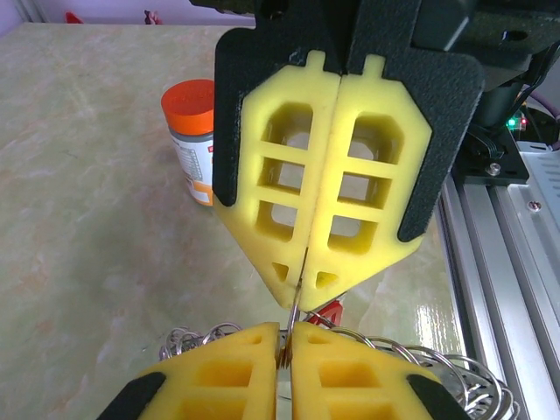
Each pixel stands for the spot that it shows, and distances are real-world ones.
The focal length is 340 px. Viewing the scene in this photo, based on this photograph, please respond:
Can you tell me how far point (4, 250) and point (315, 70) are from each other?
361 mm

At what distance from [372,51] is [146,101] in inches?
18.15

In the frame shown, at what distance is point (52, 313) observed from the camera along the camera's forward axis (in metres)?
0.270

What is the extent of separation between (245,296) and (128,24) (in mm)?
675

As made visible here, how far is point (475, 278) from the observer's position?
28.1 cm

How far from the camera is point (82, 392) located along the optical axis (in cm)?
23.3

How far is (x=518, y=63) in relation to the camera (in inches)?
3.81

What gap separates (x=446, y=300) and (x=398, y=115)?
0.789 feet

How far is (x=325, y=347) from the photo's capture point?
2.92 inches

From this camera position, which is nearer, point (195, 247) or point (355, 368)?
point (355, 368)

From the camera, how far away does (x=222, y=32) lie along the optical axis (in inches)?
23.57

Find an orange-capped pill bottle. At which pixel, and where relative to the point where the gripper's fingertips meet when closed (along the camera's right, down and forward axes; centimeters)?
[191,141], offset (-7.1, -8.4, 17.5)

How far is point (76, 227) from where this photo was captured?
326mm

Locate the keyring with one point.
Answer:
(293,318)

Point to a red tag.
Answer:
(325, 311)

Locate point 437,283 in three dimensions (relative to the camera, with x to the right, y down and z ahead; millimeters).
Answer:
(127, 59, 275)

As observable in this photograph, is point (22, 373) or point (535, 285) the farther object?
point (535, 285)

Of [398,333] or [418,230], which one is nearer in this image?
[418,230]

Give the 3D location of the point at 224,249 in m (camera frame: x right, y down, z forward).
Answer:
(-0.049, 0.036, 0.305)

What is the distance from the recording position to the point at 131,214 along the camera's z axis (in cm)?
33.4
